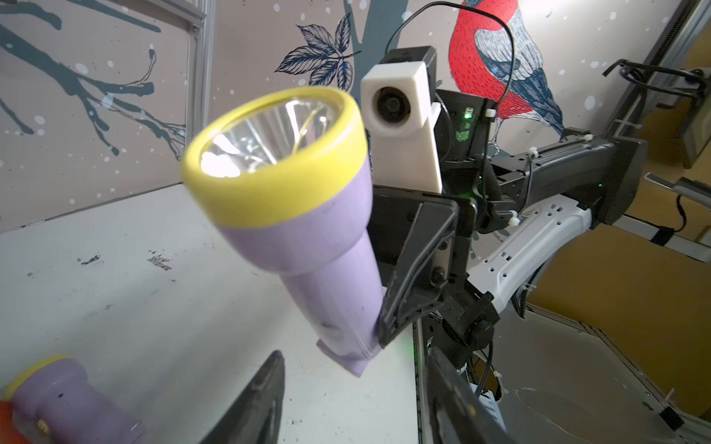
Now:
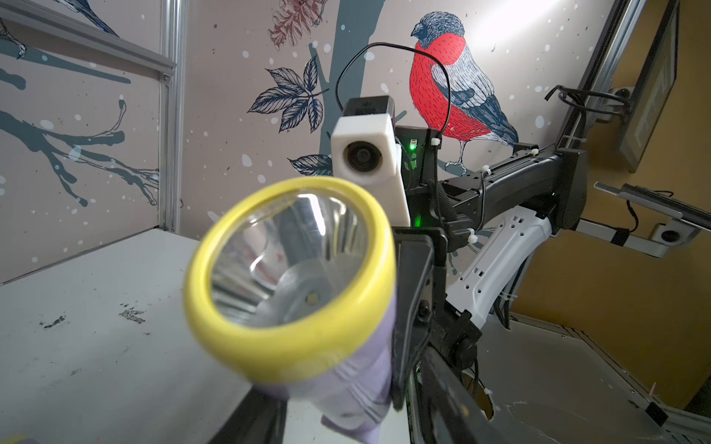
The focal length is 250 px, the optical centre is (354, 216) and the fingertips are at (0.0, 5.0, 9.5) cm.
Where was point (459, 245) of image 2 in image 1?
[498, 227]
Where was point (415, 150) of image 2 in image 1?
[469, 120]
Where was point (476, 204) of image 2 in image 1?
[521, 186]
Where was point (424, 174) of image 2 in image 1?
[472, 148]
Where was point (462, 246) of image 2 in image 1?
[499, 228]
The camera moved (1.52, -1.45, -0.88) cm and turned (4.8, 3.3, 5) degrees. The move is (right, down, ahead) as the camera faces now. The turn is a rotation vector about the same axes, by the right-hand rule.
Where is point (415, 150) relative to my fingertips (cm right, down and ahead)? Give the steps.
Match in image 1: (469, 120)
Lens distortion: small, but non-square pixels can throw off triangulation
Depth by eye ≈ 22.9 cm
Right of the camera ≈ 5.6 cm
Down from the camera ≈ -5.7 cm
Offset = (right, down, depth) − fingertips = (5.6, -5.7, 22.9) − (0.0, 5.0, 9.5) = (5.6, -10.7, 13.4) cm
If I closed now, would that point be between the fingertips? no
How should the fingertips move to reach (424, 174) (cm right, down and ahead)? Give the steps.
Match in image 1: (472, 148)
Lens distortion: small, but non-square pixels can throw off triangulation
Depth by eye ≈ 24.7 cm
Right of the camera ≈ 6.9 cm
Down from the camera ≈ -3.9 cm
Offset = (right, down, depth) − fingertips = (6.9, -3.9, 24.7) − (0.0, 5.0, 9.5) = (6.9, -8.9, 15.2) cm
If I closed now, would that point be between the fingertips? no
